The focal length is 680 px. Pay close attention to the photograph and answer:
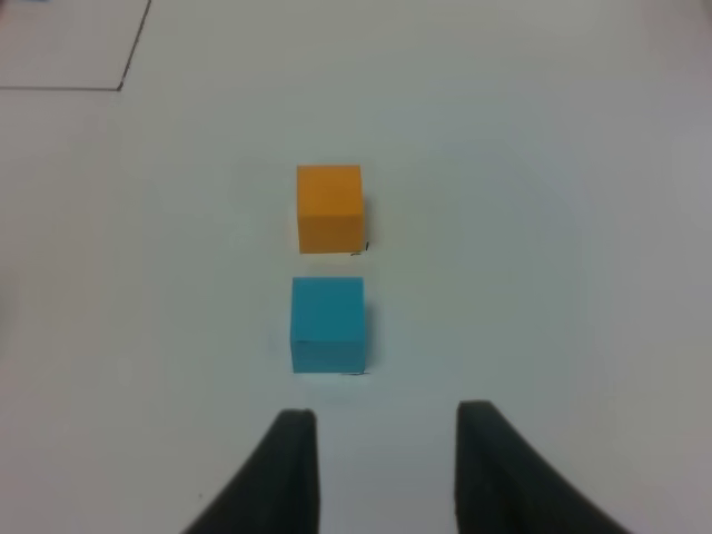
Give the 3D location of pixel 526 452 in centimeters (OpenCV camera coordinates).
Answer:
(2.4, 2.6, 9.5)

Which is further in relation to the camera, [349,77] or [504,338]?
[349,77]

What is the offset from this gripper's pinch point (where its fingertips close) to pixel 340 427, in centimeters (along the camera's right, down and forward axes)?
(-1.2, 5.8, 25.4)

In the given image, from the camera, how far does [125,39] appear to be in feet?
1.82

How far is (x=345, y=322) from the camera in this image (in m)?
0.37

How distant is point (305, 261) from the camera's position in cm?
43.7

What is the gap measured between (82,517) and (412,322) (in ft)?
0.68

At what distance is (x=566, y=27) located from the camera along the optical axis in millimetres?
583

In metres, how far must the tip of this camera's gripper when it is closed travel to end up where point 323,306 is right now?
0.25

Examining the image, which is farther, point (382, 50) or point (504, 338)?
point (382, 50)

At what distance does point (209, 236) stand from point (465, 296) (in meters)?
0.17

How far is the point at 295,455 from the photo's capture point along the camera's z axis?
3.84 inches

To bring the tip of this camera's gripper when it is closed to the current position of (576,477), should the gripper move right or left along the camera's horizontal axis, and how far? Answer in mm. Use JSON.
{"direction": "right", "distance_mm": 113}

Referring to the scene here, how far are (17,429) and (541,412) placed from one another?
0.942ft

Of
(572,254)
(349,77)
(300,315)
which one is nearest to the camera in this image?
(300,315)

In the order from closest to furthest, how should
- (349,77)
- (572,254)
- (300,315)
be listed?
(300,315) < (572,254) < (349,77)

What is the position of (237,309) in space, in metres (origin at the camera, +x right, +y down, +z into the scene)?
(-0.074, 0.026, 0.415)

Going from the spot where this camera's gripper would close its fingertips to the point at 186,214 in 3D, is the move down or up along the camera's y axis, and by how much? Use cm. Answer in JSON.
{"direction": "up", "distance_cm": 6.6}

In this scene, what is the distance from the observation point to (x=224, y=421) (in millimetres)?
375

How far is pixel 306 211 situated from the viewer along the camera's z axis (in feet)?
1.34

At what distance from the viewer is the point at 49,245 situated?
0.44 m

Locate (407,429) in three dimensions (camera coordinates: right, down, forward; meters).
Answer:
(0.027, 0.089, 0.375)

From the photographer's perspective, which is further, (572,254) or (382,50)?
(382,50)

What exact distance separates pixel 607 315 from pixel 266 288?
21.2 cm

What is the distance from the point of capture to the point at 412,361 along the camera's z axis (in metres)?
0.40

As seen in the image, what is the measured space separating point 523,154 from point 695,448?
22.9cm

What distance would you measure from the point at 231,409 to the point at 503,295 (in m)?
0.18
